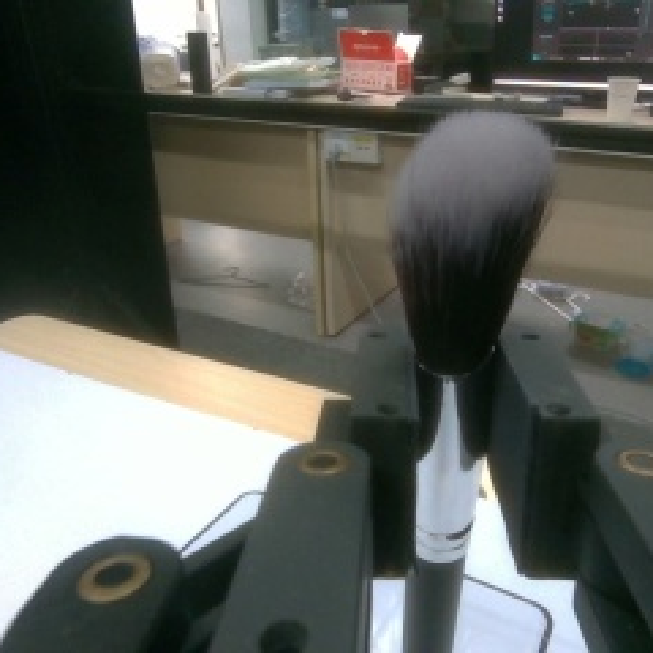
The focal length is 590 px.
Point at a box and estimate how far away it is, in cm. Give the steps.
Pixel: (376, 53)
Endpoints: (342, 57), (412, 64)
Size in the image = sqrt((412 - 342)^2 + (64 - 57)^2) = 70 px
True size: about 21.6 cm
Distance = focal length * true size / size in the image = 590 * 21.6 / 70 = 182.1 cm
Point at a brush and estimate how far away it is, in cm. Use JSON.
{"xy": [477, 178], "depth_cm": 5.9}
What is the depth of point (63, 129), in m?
1.32
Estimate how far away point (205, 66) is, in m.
1.77
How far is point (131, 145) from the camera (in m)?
1.31
